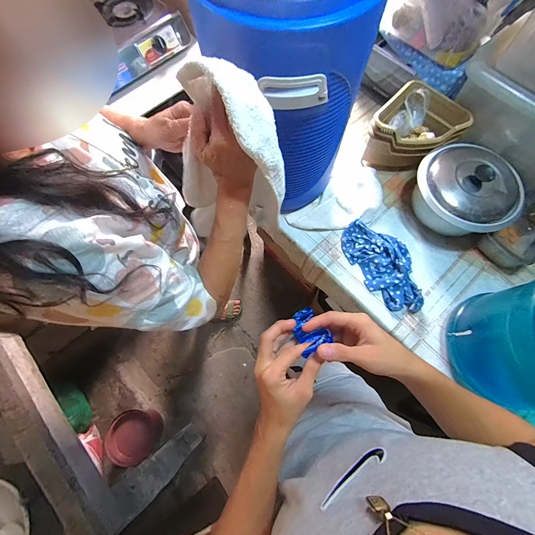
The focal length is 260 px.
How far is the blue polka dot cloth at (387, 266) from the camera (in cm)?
69.9
